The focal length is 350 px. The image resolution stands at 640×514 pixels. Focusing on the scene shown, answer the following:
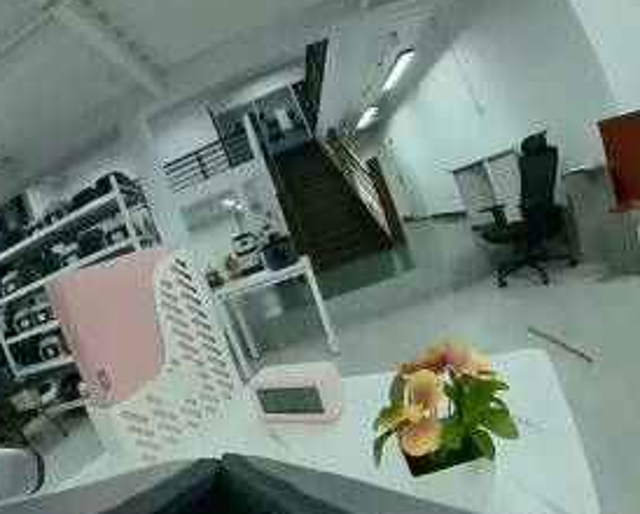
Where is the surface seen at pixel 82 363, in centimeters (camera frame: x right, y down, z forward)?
(-32.1, 14.8, 39.8)

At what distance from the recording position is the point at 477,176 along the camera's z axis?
3.923 meters

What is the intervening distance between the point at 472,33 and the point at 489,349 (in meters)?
3.165

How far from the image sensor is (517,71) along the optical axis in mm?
3069

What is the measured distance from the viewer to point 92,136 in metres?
2.944

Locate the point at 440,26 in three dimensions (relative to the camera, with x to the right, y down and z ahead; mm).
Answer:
(1478, -2596, 3766)

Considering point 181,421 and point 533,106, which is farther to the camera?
point 533,106

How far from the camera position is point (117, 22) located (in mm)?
1999

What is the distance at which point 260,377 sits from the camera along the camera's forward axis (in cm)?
51.8

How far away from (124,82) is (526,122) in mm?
3751

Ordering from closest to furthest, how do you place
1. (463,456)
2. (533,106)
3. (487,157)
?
(463,456) < (533,106) < (487,157)

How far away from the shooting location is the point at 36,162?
2890 millimetres

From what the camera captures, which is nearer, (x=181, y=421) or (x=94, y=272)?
(x=94, y=272)

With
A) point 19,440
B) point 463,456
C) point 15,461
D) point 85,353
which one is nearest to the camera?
point 15,461

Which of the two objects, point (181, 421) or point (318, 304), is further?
point (318, 304)

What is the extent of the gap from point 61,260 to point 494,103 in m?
4.625

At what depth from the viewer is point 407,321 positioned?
110.31 inches

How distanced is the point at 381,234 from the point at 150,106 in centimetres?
313.6

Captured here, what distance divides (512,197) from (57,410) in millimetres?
5015

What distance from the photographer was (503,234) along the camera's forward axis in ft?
9.836

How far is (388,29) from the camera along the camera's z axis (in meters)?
3.805

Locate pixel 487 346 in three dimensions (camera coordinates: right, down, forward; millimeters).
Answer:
(979, 499, 2010)

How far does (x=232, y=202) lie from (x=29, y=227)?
90.93 inches
